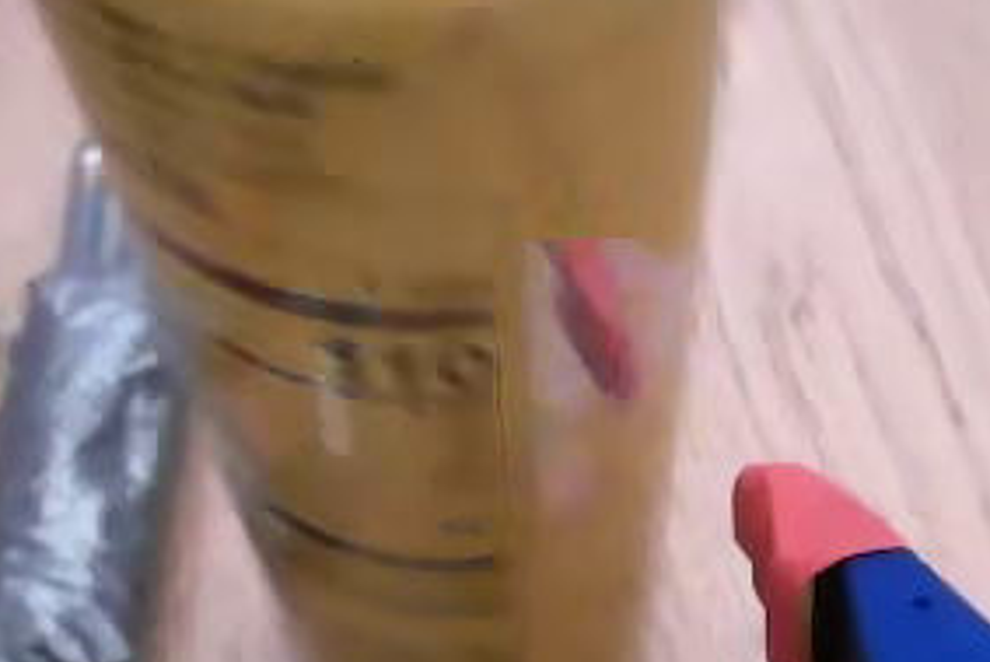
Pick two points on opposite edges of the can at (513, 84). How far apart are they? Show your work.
Physical size ≈ 5.7 cm
Edge pixels: (143, 236), (720, 0)
Size in the image = √((720 − 143)² + (236 − 0)²) = 623 px
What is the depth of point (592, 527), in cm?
14.7
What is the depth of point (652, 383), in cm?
13.6
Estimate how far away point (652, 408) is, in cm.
13.9
